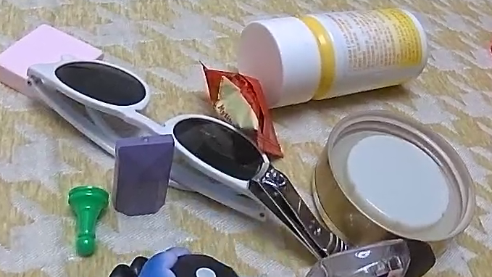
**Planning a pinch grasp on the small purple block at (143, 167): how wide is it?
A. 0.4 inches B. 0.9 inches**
B

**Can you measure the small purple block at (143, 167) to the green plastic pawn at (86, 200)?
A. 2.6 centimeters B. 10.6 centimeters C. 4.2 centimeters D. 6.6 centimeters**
A

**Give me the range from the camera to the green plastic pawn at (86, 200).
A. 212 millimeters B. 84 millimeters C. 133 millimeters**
A

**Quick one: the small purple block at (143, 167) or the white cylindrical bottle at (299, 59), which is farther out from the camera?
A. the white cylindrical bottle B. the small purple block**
A

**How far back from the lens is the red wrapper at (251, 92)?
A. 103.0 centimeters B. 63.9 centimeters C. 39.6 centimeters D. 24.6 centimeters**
D

